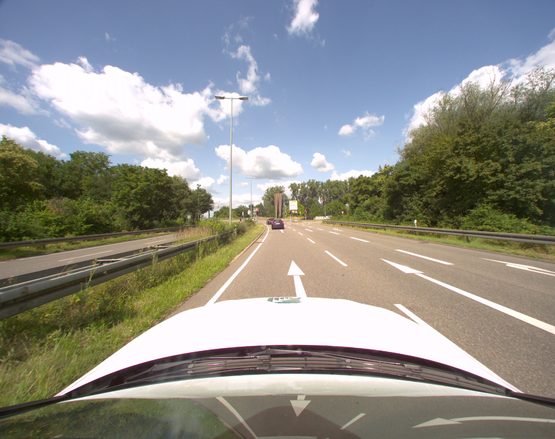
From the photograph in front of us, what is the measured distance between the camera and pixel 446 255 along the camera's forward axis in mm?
8012

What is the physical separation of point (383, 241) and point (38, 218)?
2788 cm

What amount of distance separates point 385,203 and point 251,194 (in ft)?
87.3

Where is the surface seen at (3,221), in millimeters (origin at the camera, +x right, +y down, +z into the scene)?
(-17553, 214, 13132)

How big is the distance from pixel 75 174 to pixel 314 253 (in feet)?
187

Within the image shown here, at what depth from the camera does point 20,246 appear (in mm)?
11084

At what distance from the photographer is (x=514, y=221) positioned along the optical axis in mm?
11097

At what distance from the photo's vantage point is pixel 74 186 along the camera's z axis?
133 feet

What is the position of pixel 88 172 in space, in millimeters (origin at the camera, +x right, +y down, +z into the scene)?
(-43309, -10236, 46560)

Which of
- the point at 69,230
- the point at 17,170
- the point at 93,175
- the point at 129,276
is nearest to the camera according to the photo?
the point at 129,276

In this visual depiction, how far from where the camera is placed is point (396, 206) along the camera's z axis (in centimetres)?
2269

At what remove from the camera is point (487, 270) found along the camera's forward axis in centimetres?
577

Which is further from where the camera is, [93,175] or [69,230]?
[93,175]

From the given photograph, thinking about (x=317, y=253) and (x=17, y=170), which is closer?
(x=317, y=253)

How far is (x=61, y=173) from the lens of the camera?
138 feet

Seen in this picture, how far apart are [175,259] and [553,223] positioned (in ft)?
65.4

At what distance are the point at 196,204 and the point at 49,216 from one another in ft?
95.9

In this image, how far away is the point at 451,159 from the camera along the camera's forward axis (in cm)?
1569

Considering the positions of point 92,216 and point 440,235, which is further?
point 92,216

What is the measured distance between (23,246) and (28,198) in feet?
124

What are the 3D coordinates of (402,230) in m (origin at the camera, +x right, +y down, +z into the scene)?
(9.98, 1.02, 17.19)

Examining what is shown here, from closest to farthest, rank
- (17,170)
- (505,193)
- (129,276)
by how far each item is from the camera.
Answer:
1. (129,276)
2. (505,193)
3. (17,170)

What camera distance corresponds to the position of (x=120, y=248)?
12476mm
